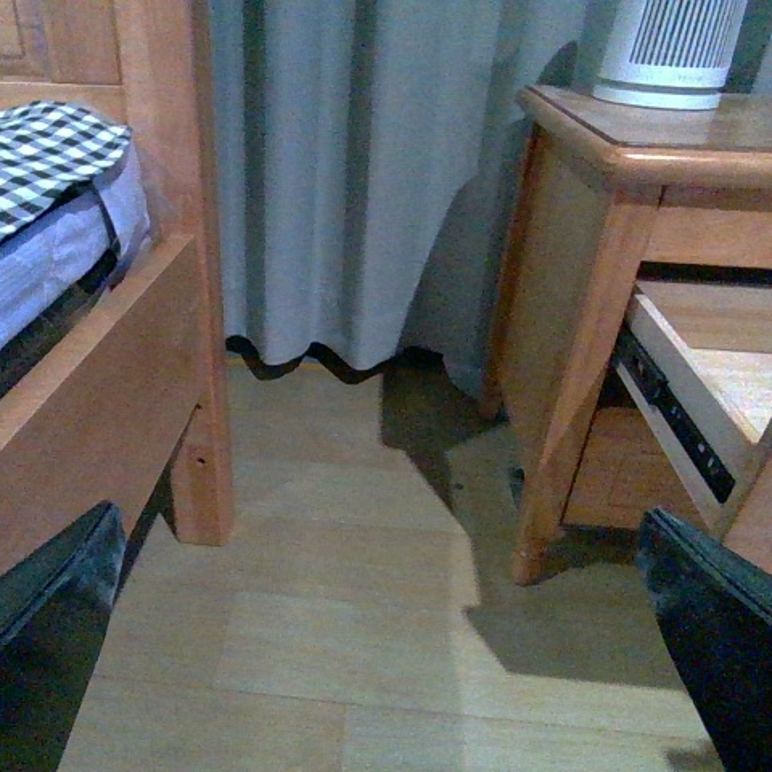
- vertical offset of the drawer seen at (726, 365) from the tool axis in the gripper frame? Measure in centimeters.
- Down 13.7 cm
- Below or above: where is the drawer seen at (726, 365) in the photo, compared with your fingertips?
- Above
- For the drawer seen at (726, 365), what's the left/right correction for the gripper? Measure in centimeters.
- Right 27.8 cm
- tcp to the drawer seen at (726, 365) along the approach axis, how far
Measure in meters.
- 0.321 m
